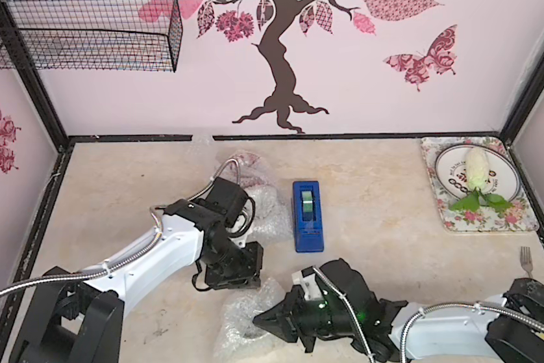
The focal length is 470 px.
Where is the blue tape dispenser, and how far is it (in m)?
(309, 220), 1.001 m
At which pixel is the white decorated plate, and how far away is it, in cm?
(504, 177), 113.1 cm
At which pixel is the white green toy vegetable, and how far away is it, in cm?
(476, 159), 112.6 cm
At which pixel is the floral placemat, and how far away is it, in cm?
(480, 187), 108.7 cm
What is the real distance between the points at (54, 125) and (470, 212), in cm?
103.5
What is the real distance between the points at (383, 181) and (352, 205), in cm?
10.6
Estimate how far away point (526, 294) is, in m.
0.505
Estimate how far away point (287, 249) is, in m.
1.012
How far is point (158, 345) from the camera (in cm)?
88.8
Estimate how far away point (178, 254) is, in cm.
59.8
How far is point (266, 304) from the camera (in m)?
0.847
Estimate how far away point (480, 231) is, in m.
1.040
